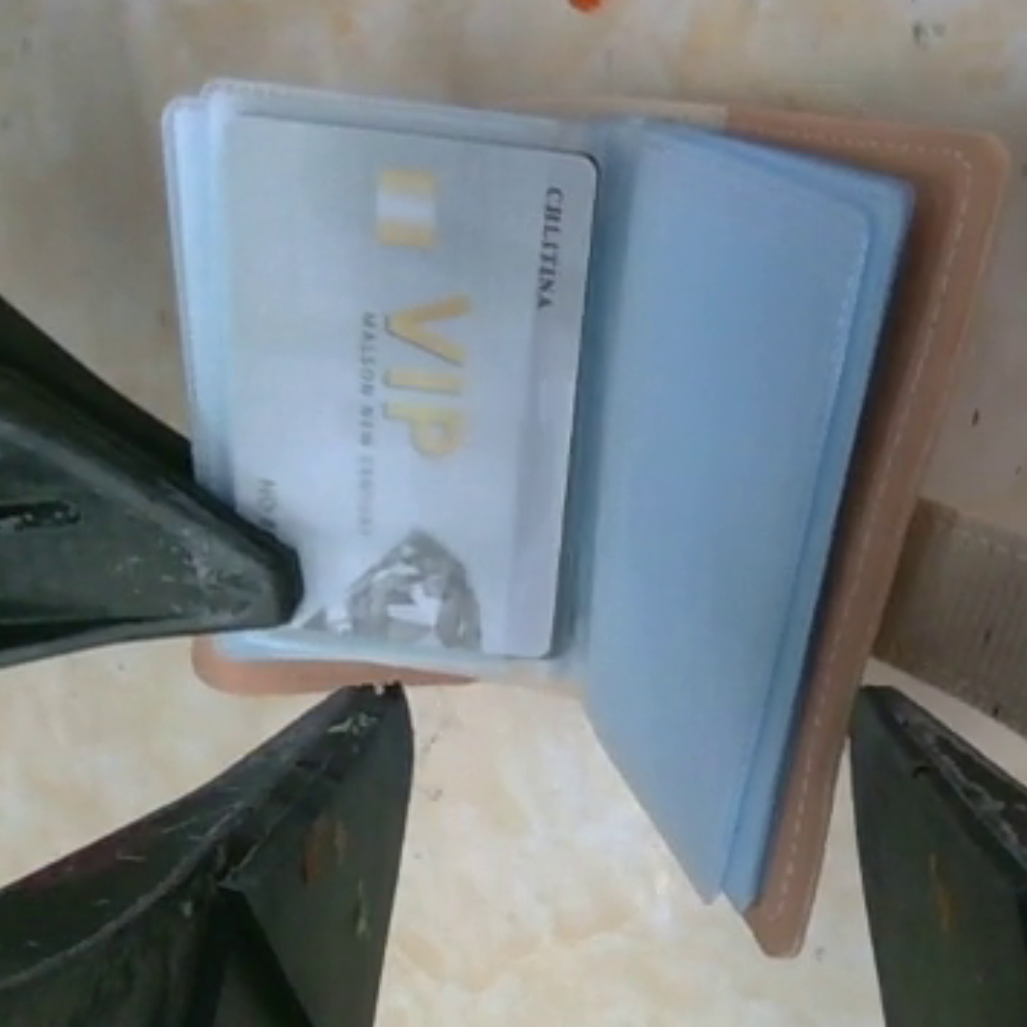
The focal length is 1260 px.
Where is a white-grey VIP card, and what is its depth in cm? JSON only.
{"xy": [409, 241], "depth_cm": 18.5}
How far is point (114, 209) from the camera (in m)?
0.279
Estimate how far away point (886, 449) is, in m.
0.140
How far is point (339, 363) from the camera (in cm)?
19.2
